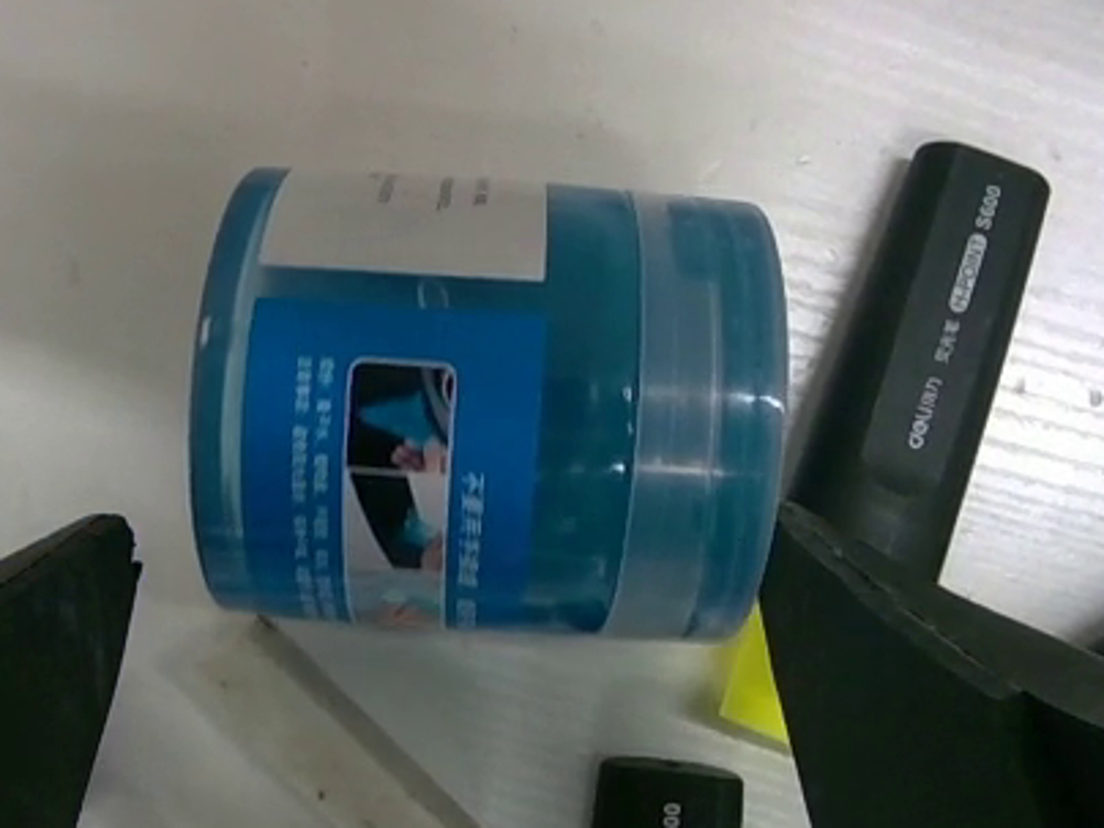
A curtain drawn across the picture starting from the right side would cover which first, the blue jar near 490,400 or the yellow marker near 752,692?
The yellow marker

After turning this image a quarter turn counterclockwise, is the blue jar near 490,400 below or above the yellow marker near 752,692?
Below

